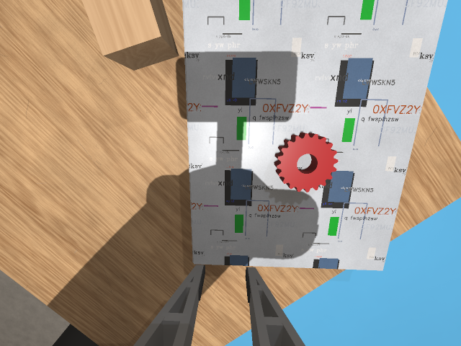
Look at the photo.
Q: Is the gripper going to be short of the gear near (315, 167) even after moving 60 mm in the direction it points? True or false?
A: False
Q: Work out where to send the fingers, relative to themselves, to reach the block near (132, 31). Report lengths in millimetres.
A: 52 mm to the left, 130 mm up and 24 mm forward
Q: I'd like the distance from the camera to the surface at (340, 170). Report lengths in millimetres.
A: Approx. 142 mm
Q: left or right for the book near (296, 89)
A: Right
